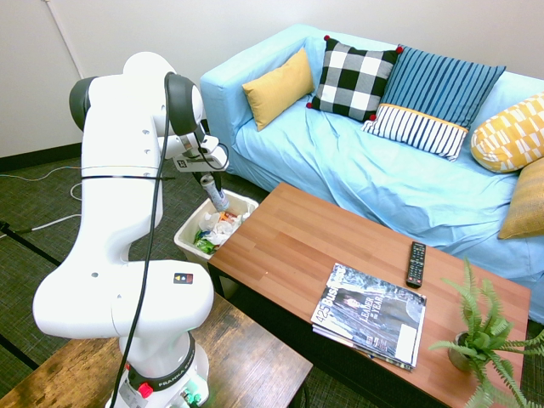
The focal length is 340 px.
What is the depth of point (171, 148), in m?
0.95
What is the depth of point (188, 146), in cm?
96.7
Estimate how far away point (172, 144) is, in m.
0.94
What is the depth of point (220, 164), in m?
1.09
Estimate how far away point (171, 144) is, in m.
0.94
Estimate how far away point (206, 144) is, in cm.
106.6
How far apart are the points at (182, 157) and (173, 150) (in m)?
0.19
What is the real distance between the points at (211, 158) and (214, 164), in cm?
2.3
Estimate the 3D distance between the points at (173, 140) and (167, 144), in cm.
2.0
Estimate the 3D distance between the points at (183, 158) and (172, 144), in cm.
20.0
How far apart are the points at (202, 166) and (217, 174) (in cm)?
6.2
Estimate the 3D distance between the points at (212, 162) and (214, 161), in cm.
0.9
